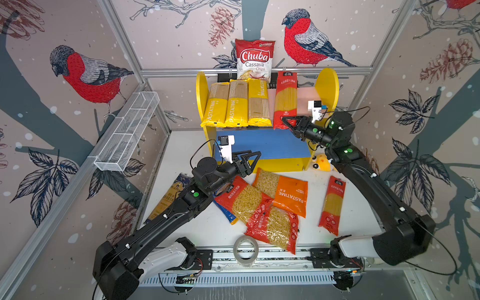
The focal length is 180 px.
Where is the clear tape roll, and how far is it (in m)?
(248, 237), 0.764 m
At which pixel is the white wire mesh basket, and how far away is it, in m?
(137, 116), 0.870 m
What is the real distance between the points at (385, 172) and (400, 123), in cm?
24.8
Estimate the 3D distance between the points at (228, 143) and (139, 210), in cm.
69.4
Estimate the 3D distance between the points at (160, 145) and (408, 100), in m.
1.326
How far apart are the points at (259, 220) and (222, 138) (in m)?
0.436
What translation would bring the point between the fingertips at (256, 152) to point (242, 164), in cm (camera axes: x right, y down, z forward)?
-4.6, 3.5, -7.4
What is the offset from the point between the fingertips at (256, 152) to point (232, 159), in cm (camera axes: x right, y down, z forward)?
-8.0, 1.8, -5.9
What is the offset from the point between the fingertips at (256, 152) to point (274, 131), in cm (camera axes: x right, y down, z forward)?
6.7, -7.6, 1.3
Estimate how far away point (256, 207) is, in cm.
82.0
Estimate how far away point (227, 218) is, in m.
0.842
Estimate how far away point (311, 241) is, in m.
0.789
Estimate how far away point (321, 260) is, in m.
0.737
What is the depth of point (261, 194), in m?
0.873
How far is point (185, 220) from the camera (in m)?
0.498
